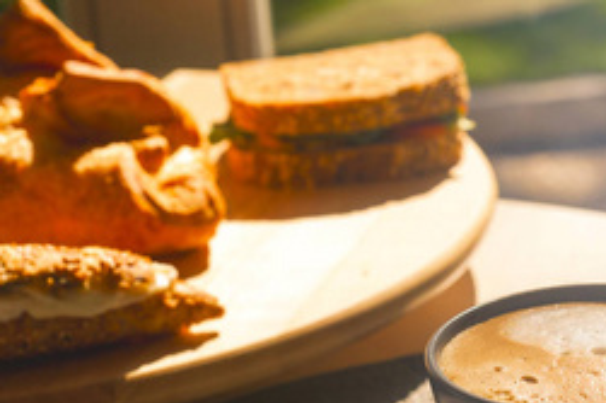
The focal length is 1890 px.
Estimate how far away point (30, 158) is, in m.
0.759
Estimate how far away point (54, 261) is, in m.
0.648
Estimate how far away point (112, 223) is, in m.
0.746
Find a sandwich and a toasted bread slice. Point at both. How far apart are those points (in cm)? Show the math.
Sandwich: at (346, 114), depth ≈ 89.0 cm
Toasted bread slice: at (348, 88), depth ≈ 91.7 cm
Offset across the image ≈ 1.7 cm
Depth offset = 91.7 - 89.0 = 2.7 cm
Distance = sqrt(offset across the image^2 + depth offset^2) = sqrt(1.7^2 + 2.7^2) = 3.2 cm
